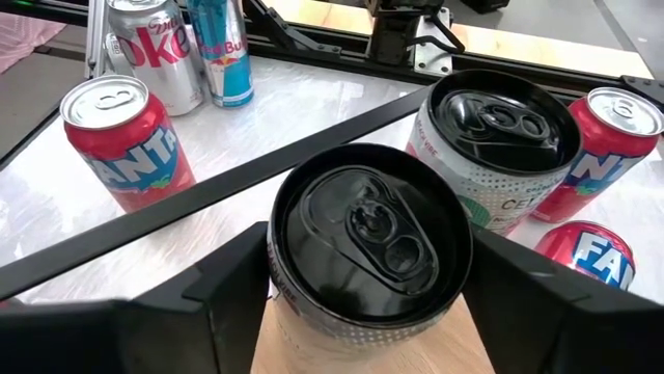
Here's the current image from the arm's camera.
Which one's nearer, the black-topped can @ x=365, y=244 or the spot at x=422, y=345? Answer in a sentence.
Of the two, the black-topped can @ x=365, y=244 and the spot at x=422, y=345, the one nearest the camera is the black-topped can @ x=365, y=244.
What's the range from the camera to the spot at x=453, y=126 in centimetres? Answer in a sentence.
The estimated depth of the spot at x=453, y=126 from the camera is 12.0 cm.
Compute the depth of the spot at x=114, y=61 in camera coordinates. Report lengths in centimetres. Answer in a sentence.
From the lens, the spot at x=114, y=61 is about 38.3 cm away.
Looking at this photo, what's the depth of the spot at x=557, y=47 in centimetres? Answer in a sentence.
The picture puts the spot at x=557, y=47 at a depth of 54.0 cm.
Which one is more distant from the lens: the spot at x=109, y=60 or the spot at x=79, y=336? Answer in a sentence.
Out of the spot at x=109, y=60 and the spot at x=79, y=336, the one further from the camera is the spot at x=109, y=60.
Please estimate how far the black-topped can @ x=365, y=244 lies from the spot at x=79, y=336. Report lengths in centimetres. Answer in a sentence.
Between the black-topped can @ x=365, y=244 and the spot at x=79, y=336, the distance is 6.7 cm.
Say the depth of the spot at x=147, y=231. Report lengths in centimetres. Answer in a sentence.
Seen from the camera, the spot at x=147, y=231 lies at a depth of 10.8 cm.
